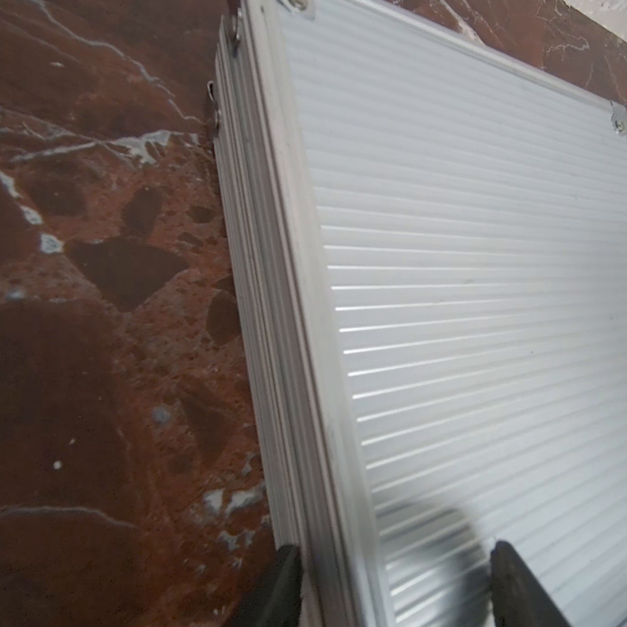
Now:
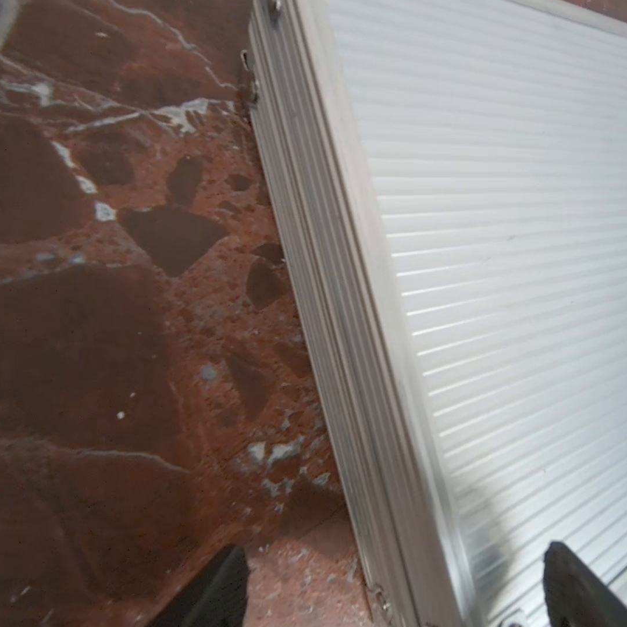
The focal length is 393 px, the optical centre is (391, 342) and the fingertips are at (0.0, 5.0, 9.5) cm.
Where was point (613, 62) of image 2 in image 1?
[579, 126]
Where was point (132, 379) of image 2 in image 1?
[73, 424]
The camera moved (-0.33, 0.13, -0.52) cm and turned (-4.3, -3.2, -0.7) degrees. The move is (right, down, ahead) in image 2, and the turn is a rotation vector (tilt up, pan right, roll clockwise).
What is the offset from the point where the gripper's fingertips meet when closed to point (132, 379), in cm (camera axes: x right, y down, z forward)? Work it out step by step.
In image 1: (73, 424)
Lens distortion: small
With the camera's turn undone = (73, 424) rotated by (4.3, 3.2, 0.7) degrees = (111, 387)
Disparity in x = 111 - 132 = -21 px
Pixels from centre = 111 - 391 = -280 px
Depth = (focal length * move right - pixels from centre * move ahead) / disparity = (393 * (-0.33) - (-280) * (-0.52)) / (-21) = (-129.69 - 145.6) / (-21) = -275.29 / (-21) = 13.1 cm
Right of the camera = (x - centre x) * depth / focal length = (132 - 391) * 13.1 / 393 = -8.6 cm
Down from the camera = (y - centre y) * depth / focal length = (379 - 342) * 13.1 / 393 = 1.2 cm
From the fingertips = (right, down, depth) - fingertips = (-8.6, 1.2, 13.1) - (0.0, 5.0, 9.5) = (-8.6, -3.8, 3.6) cm
Would the fingertips close on that exact spot? no
